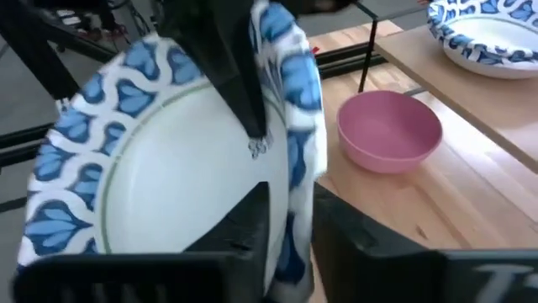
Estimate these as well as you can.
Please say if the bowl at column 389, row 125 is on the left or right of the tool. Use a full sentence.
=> The side of the gripper that the bowl at column 389, row 125 is on is the right.
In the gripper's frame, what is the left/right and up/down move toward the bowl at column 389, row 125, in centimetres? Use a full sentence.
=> The alignment correction needed for the bowl at column 389, row 125 in the gripper's own frame is 19.5 cm to the right and 6.6 cm down.
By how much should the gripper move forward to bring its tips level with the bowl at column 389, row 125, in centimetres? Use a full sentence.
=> Along the gripper's pointing direction, the bowl at column 389, row 125 lies ahead of the fingertips by 35.2 cm.
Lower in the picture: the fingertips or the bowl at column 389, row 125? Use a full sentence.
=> In the picture, the fingertips appear lower than the bowl at column 389, row 125.
